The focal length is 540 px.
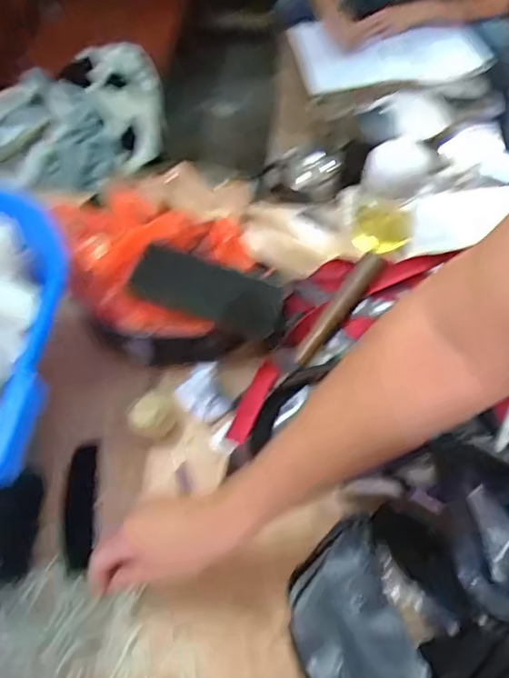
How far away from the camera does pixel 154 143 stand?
1.32 metres

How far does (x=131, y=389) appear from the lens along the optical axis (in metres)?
0.64

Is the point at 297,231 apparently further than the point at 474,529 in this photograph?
Yes

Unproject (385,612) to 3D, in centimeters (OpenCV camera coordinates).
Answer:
(11.0, 22.9, 45.5)

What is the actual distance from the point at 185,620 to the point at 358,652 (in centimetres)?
15.7

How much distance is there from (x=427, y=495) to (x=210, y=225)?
14.12 inches

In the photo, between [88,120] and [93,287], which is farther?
[88,120]

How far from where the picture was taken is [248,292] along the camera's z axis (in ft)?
1.97

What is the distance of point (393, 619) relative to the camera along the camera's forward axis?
0.45 metres

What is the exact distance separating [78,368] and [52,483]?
12.6 cm

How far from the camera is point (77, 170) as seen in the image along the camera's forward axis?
1.28 meters

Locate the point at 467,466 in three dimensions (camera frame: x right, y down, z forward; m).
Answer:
(0.192, 0.115, 0.489)

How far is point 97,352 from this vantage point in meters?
0.61

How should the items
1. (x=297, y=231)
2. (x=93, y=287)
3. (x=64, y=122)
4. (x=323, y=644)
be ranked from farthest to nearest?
(x=64, y=122)
(x=297, y=231)
(x=93, y=287)
(x=323, y=644)

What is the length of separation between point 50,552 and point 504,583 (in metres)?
0.41

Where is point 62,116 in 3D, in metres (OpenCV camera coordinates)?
(-0.462, -0.534, 1.306)

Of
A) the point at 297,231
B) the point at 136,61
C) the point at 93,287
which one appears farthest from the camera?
the point at 136,61

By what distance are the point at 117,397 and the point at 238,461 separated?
0.562 ft

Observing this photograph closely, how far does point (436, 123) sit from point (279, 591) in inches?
38.93

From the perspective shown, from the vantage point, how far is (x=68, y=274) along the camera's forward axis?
22.61 inches

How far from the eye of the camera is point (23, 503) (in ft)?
1.81

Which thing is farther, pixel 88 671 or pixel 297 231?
pixel 297 231

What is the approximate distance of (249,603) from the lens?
501 millimetres
